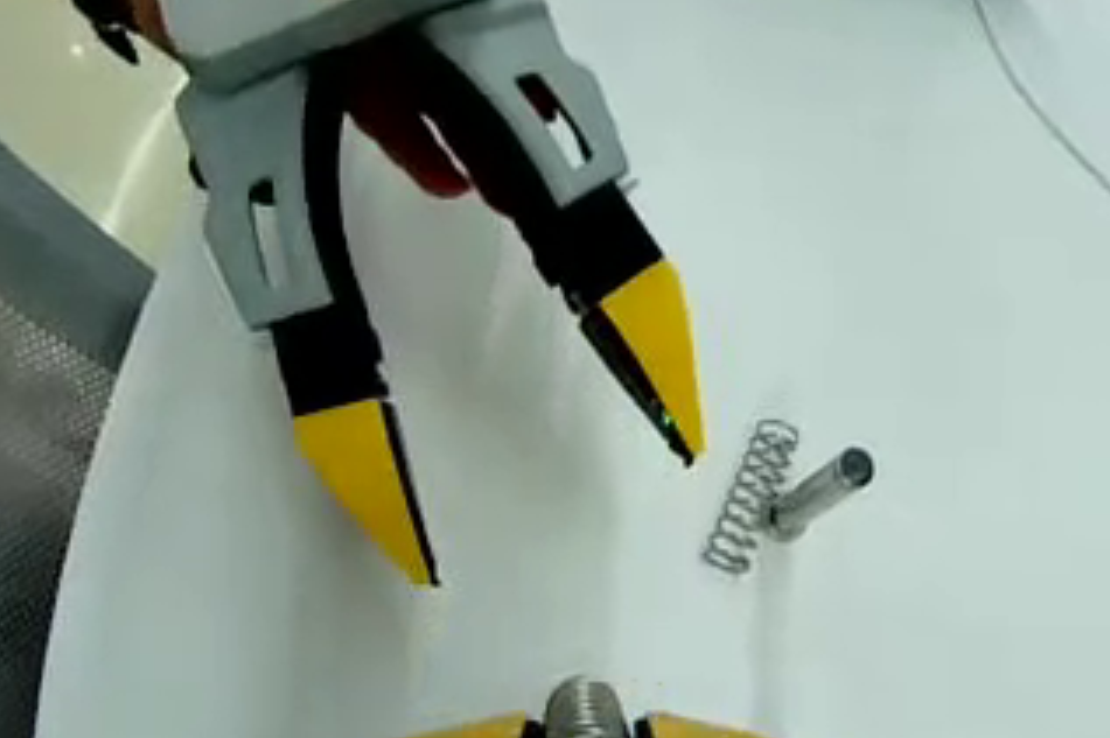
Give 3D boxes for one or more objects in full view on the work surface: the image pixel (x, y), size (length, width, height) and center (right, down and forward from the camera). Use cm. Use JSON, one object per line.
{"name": "metal cylinder", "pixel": [849, 473], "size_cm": [1.2, 1.1, 5.8], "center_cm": [7.6, 4.0, 21.0]}

